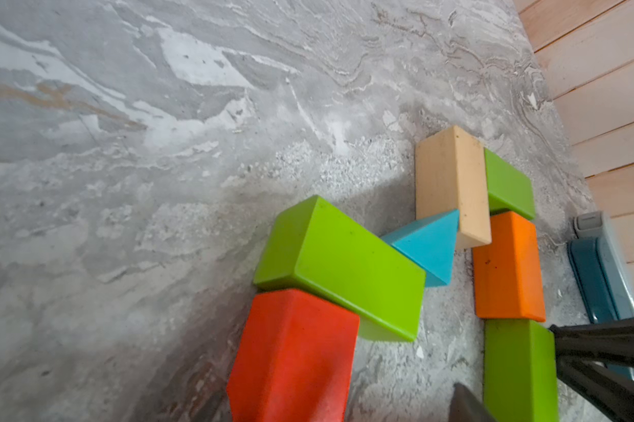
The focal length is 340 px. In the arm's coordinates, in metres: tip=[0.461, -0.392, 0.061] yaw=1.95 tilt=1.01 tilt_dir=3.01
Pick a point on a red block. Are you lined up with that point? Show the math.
Red block: at (295, 381)
Going straight down, the gripper lands at: (325, 397)
Error right in the picture ~ -0.011 m
Error up in the picture ~ 0.004 m
Picture right, in the arm's axes = (cos(yaw), sin(yaw)) = (cos(1.95), sin(1.95)) = (-0.370, 0.929)
Picture up, in the arm's axes = (-sin(yaw), cos(yaw)) = (-0.929, -0.370)
Move = error right * picture right + error up * picture up = -0.011 * (-0.370, 0.929) + 0.004 * (-0.929, -0.370) = (0.000, -0.012) m
New position = tip + move = (0.461, -0.392) + (0.000, -0.012) = (0.461, -0.404) m
Length of the move = sqrt(0.000**2 + (-0.012)**2) = 0.012 m
Lined up (within 0.02 m)? 0.012 < 0.02, so yes
